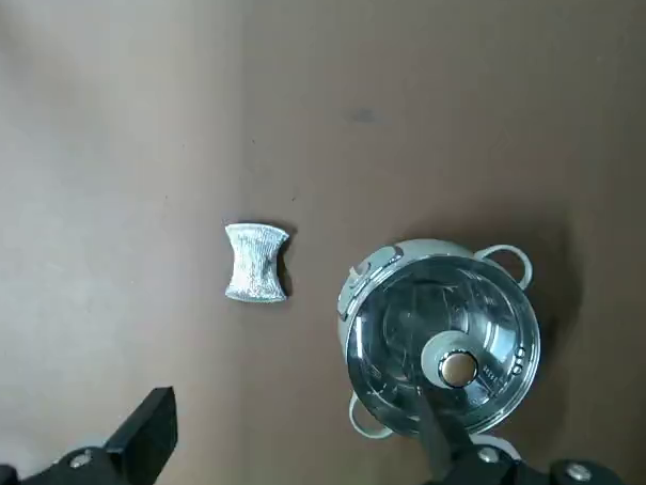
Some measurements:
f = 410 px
In this image, the depth of the spot at (279, 180) is roughly 0.617 m.
Along the camera's viewing axis, the spot at (37, 224) is 0.626 m out.
In the real scene, the spot at (63, 206) and the spot at (37, 224) are separated by 0.050 m, point to point.
Seen from the camera, the spot at (233, 377) lies at a depth of 0.654 m.
